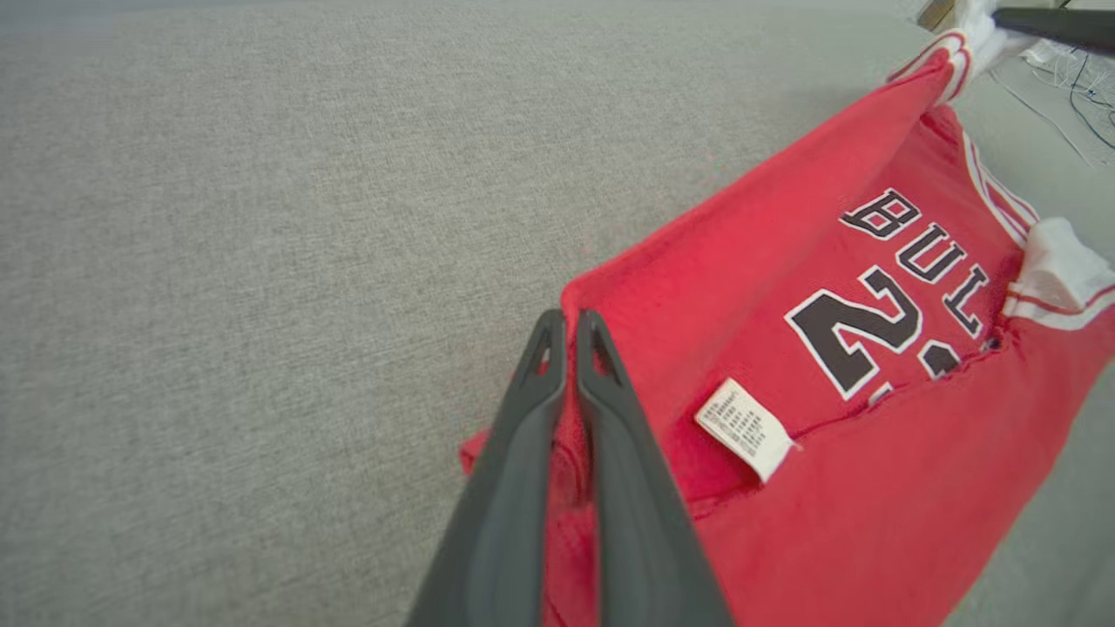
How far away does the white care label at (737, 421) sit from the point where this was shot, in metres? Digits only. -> 0.153
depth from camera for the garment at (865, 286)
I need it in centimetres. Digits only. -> 21.0
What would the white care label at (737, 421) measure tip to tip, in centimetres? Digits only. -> 3.3
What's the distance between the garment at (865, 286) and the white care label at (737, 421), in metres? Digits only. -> 0.117
